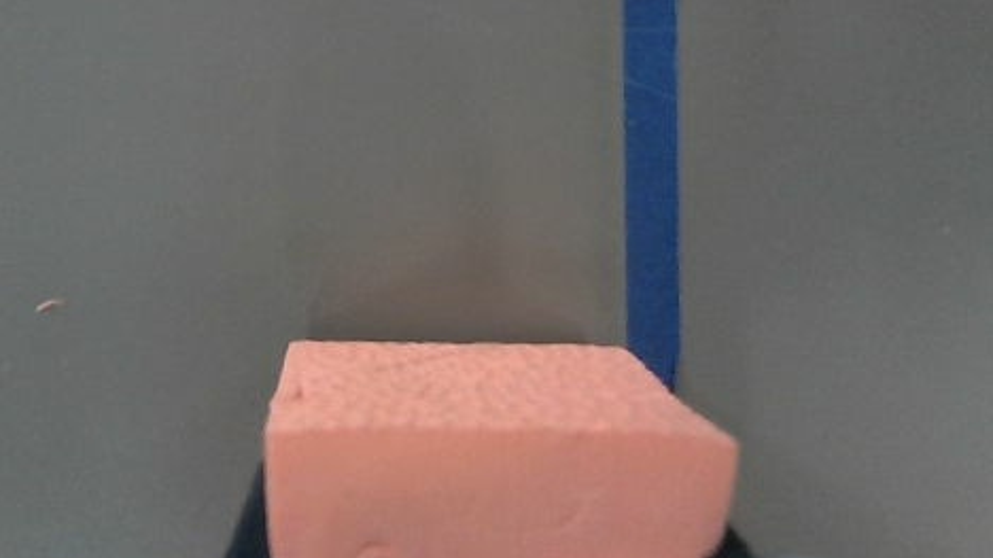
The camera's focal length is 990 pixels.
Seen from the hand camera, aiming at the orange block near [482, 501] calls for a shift up.
